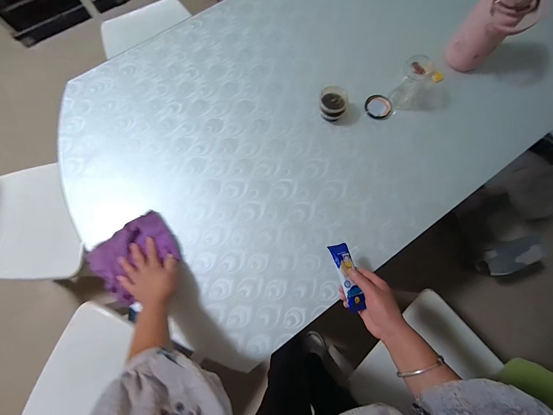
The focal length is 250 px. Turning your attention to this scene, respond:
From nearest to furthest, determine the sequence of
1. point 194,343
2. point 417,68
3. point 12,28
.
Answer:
1. point 194,343
2. point 417,68
3. point 12,28

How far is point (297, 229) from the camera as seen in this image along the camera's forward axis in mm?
578

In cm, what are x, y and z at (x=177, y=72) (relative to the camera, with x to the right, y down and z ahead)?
(-27.1, -36.9, 69.6)

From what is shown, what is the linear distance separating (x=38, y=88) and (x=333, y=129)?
7.173 ft

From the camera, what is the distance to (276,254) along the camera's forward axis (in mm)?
565

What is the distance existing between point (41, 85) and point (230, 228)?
83.13 inches

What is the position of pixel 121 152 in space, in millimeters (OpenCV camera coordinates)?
(-383, -135, 629)

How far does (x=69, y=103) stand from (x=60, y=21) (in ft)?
5.12

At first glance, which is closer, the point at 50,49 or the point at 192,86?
the point at 192,86

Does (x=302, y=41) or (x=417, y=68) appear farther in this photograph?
(x=302, y=41)

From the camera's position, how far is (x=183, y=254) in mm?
560

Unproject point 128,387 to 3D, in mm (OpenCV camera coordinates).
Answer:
(-182, 221, 313)

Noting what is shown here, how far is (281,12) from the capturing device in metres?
0.74

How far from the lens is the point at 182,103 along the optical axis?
67.2 cm

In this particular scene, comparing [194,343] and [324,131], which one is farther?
[324,131]

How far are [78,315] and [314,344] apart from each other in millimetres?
914

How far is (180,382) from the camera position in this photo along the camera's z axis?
12.78 inches

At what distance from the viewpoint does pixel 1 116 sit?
5.794ft

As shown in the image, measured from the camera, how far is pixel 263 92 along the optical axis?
26.37 inches

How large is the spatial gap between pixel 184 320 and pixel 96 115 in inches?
22.09

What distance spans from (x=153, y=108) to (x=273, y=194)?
15.58 inches

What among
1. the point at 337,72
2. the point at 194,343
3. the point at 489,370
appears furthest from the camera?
the point at 489,370

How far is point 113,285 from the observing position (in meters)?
0.53
